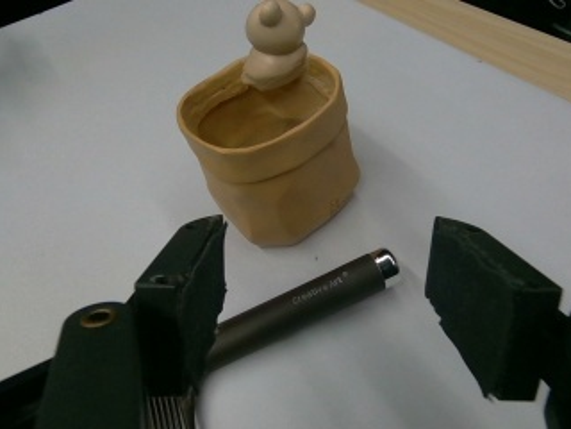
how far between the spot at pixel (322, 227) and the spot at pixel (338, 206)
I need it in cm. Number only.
1.6
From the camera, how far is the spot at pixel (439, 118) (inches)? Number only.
10.3
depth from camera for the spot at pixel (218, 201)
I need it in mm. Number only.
203
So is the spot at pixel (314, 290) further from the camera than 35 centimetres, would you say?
No.
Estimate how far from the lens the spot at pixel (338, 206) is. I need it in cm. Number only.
21.6
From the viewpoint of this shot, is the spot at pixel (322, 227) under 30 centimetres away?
Yes.
